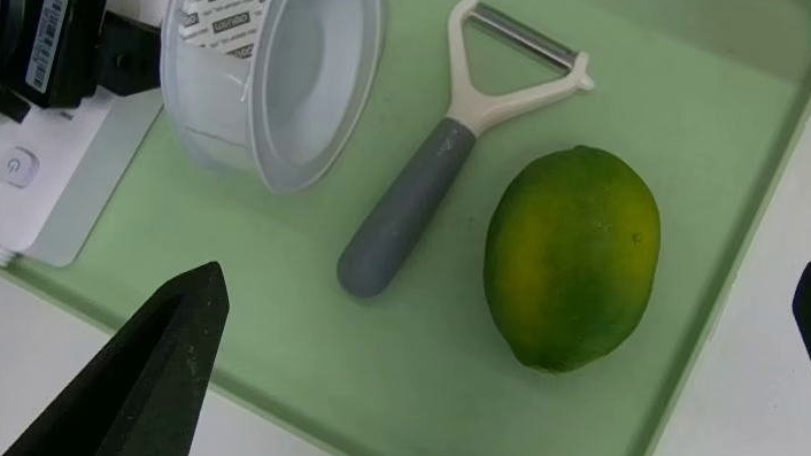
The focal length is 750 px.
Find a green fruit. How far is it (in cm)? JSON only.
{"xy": [572, 226], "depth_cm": 25.5}
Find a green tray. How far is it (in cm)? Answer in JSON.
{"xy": [388, 376], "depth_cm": 32.2}
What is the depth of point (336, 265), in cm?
33.2
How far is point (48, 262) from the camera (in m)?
0.34
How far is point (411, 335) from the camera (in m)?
0.32
